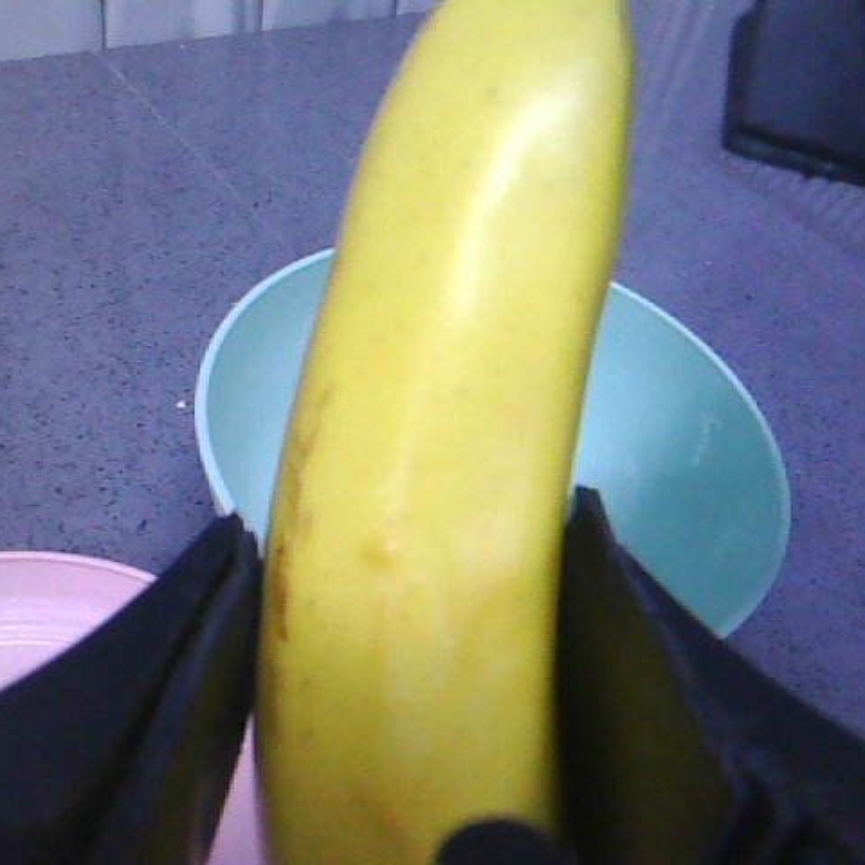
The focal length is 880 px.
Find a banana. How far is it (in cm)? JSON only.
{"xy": [418, 512], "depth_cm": 10.0}
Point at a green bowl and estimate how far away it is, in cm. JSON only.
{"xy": [680, 455], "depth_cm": 34.5}
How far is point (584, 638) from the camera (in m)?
0.11
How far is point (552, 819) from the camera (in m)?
0.11
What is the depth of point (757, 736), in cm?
7.4
